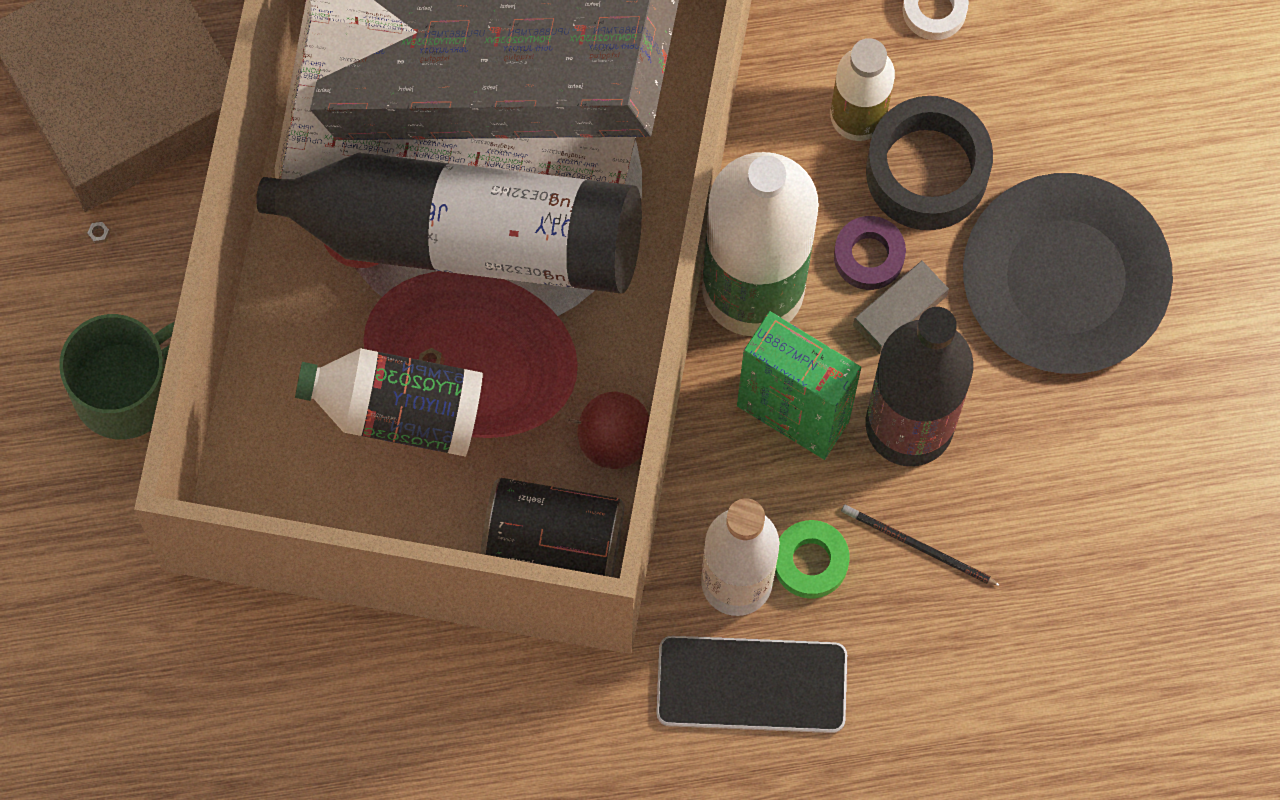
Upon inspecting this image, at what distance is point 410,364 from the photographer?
3.392 meters

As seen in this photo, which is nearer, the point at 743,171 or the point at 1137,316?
the point at 743,171

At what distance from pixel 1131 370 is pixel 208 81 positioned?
0.822 m

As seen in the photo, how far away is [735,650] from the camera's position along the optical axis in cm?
350.3

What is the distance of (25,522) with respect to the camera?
3534 mm

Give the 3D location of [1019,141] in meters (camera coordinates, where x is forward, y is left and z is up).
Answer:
(3.629, -0.328, 0.223)

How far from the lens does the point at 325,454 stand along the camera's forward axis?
3549 millimetres

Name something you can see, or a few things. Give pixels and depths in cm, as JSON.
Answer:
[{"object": "mug", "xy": [115, 374], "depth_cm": 356.4}, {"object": "pencil", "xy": [917, 545], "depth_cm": 352.9}]

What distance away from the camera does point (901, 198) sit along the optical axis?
3.565 metres

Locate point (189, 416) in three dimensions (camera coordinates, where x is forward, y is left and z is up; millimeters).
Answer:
(3431, 368, -13)

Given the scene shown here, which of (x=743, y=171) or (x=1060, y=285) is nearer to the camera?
(x=743, y=171)

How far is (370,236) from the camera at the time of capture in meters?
3.396

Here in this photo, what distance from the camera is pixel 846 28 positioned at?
3.655 m

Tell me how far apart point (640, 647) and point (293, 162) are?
49.6 cm

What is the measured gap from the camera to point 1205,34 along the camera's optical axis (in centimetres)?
365.6

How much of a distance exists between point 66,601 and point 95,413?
0.165 meters

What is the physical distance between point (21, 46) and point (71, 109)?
0.072m

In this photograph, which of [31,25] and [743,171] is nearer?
[743,171]
